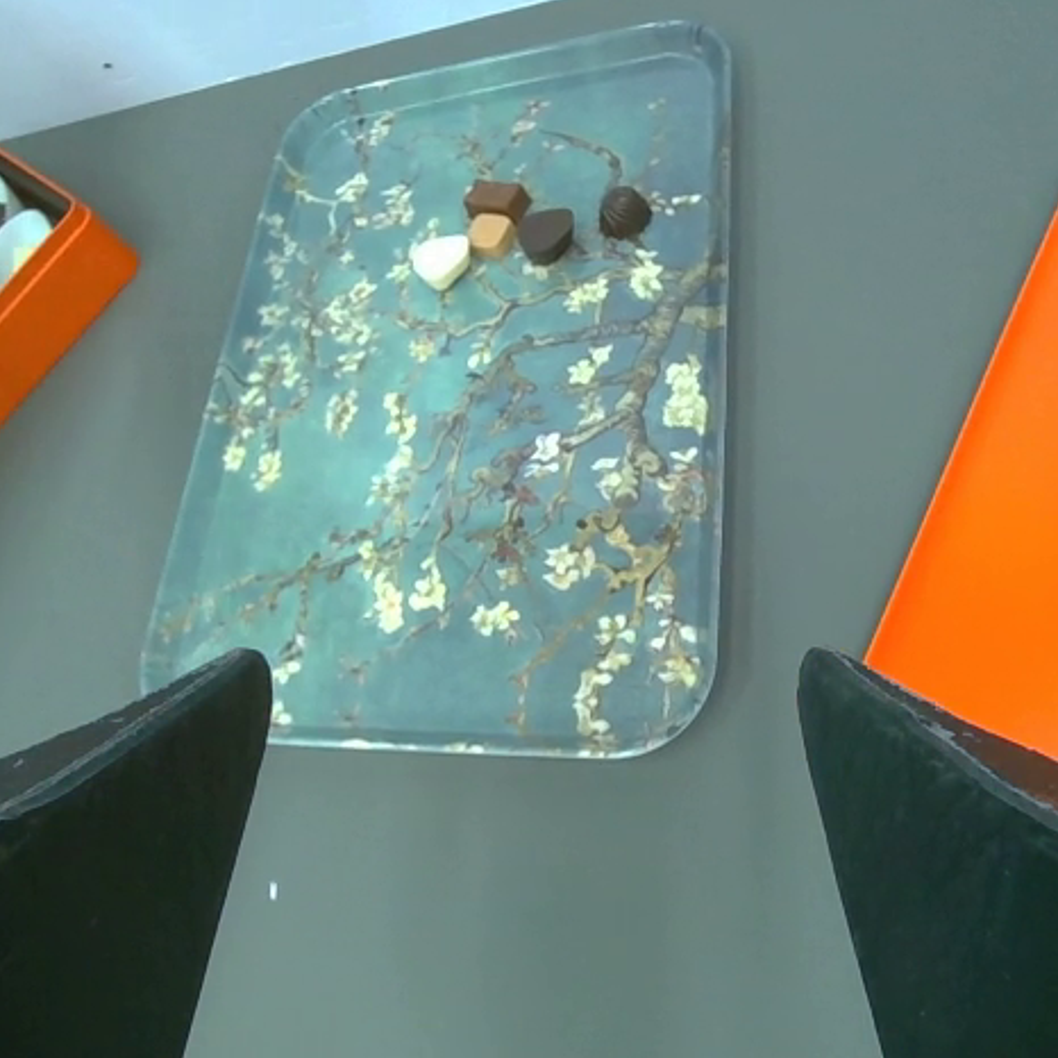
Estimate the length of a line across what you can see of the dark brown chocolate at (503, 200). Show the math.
Physical size ≈ 3.8 cm
Endpoints: (466, 197), (530, 203)
Size in the image = √((530 − 466)² + (203 − 197)²) = 64 px
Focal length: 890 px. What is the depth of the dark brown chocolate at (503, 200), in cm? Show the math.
Distance from the camera = focal length × physical size / size in the image = 890 × 3.8 / 64 = 52.8 cm
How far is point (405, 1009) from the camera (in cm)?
38.3
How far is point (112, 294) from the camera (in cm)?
62.8
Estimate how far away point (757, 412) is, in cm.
43.8
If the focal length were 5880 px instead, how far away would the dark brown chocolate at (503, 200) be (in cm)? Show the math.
Distance from the camera = focal length × physical size / size in the image = 5880 × 3.8 / 64 = 349.1 cm
